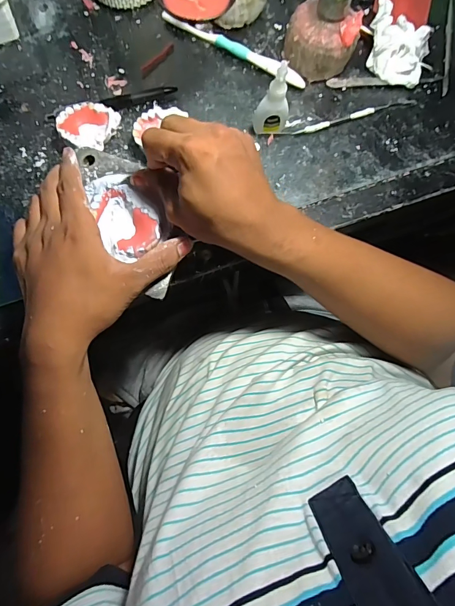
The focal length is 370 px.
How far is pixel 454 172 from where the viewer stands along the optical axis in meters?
0.41

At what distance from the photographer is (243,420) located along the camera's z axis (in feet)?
1.03

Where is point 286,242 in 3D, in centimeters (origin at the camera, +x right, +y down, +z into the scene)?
(4.8, -5.1, 30.4)

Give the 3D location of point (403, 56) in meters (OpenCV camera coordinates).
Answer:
(0.193, -0.272, 0.402)

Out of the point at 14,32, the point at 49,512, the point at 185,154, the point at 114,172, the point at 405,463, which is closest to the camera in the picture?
the point at 405,463

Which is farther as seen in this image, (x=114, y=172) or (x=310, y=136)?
(x=310, y=136)

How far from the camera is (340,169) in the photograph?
0.40 metres

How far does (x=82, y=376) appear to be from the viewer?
11.89 inches

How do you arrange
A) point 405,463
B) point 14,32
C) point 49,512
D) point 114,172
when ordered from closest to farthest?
point 405,463 < point 49,512 < point 114,172 < point 14,32

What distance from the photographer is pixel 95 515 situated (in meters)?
0.31

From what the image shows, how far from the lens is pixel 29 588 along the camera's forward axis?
297 millimetres

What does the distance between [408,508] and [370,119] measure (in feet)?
1.27

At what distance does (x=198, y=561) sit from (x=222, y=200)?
9.55 inches

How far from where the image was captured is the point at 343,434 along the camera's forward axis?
0.27m

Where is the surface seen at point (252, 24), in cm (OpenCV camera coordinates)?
(3.0, -33.3, 43.0)

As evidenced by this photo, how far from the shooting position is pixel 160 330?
504mm

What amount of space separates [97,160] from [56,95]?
0.424 feet

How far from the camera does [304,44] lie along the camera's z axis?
380 millimetres

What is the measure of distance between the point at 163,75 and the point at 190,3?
10.7 cm

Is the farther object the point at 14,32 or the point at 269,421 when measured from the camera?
the point at 14,32

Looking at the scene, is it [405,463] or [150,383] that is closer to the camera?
[405,463]

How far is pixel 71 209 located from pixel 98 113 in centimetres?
14.5

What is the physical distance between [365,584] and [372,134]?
406 mm
